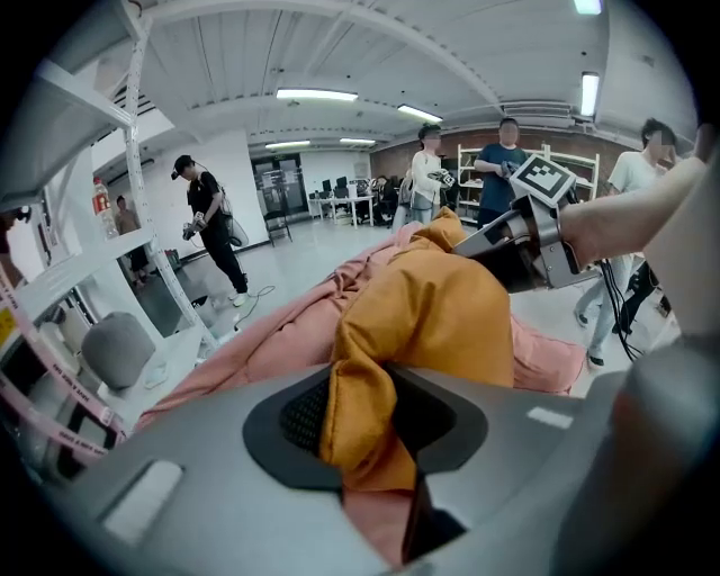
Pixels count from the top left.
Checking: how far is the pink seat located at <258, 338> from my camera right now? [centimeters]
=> I'd estimate 15.5cm.
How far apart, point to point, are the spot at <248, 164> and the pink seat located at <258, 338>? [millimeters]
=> Around 4516mm.
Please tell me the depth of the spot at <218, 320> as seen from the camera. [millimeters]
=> I'd say 1470mm.
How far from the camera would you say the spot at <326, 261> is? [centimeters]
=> The spot at <326, 261> sits about 253.8cm away.
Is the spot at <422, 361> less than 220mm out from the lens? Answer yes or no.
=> yes
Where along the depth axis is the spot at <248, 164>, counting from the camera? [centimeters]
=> Roughly 287.7cm from the viewpoint.
